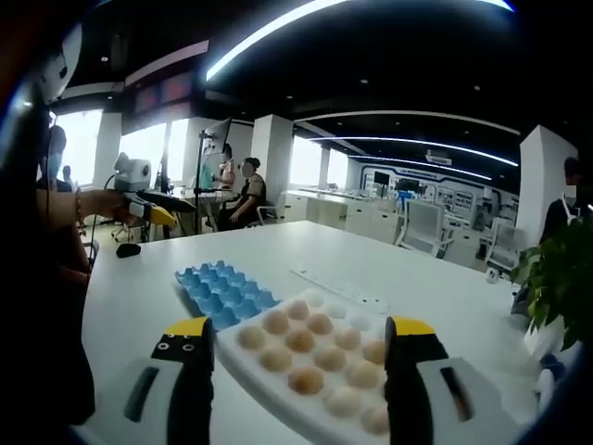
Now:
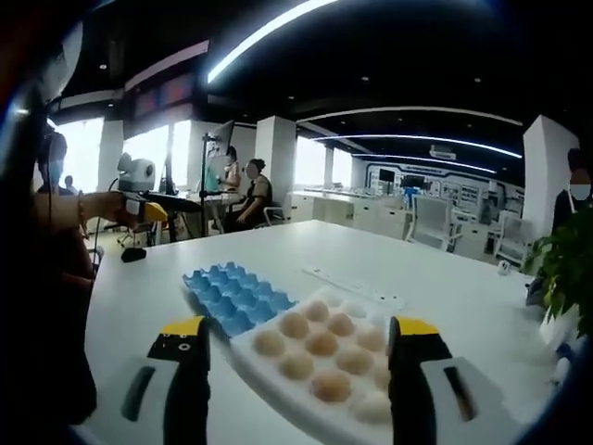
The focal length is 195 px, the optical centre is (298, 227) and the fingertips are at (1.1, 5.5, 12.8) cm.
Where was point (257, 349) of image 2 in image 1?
[240, 342]
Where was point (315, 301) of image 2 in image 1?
[297, 301]
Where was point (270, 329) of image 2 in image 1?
[254, 325]
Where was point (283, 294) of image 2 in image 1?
[268, 293]
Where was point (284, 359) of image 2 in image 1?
[265, 352]
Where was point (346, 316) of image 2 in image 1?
[326, 316]
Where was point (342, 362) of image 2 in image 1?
[317, 358]
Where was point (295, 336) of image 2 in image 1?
[276, 332]
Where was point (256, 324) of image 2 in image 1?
[241, 320]
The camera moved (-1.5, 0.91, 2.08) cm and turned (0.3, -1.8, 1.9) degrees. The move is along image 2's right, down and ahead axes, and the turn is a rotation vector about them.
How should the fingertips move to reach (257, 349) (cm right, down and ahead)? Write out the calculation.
In image 1: (240, 342)
Lens distortion: too large to triangulate
Depth by eye ~ 21.5 cm
Right of the camera ~ -5.5 cm
Down from the camera ~ 15.9 cm
Offset = (right, down, depth) - fingertips = (-5.5, 15.9, 21.5) - (1.1, 5.5, 12.8) = (-6.6, 10.4, 8.7) cm
Between the fingers? no
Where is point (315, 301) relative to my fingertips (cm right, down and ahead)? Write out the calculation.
In image 1: (297, 301)
Lens distortion: small
With the camera's turn undone = (297, 301) rotated by (-0.3, 1.8, -1.9) degrees = (306, 302)
Parallax in x = 306 - 315 = -9 px, too small to triangulate
Depth by eye ~ 30.6 cm
Right of the camera ~ 2.8 cm
Down from the camera ~ 12.3 cm
Offset = (right, down, depth) - fingertips = (2.8, 12.3, 30.6) - (1.1, 5.5, 12.8) = (1.7, 6.8, 17.8) cm
Between the fingers? no
